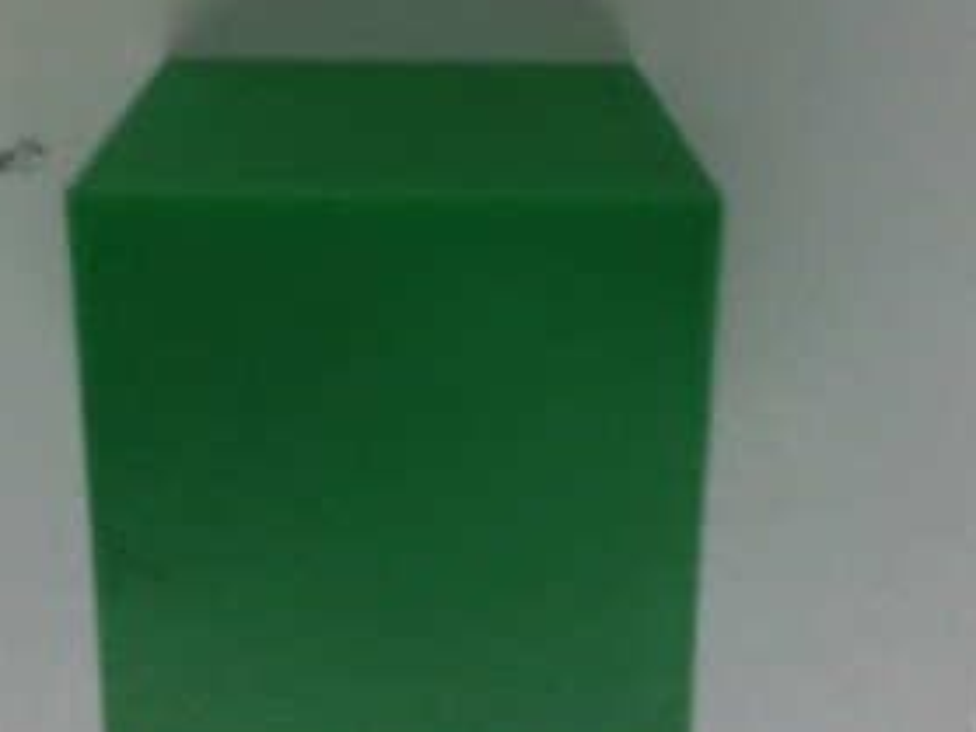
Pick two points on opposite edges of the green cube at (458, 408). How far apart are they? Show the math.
True size ≈ 4.7 cm
Edge pixels: (85, 408), (708, 408)
Apparent size = 708 - 85 = 623 px
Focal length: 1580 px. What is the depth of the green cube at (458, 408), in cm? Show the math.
Distance = focal length × true size / apparent size = 1580 × 4.7 / 623 = 11.9 cm
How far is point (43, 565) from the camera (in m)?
0.178
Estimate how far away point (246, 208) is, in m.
0.113
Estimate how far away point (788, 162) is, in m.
0.163
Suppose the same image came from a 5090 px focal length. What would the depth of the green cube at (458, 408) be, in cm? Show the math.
Distance = focal length × true size / apparent size = 5090 × 4.7 / 623 = 38.4 cm
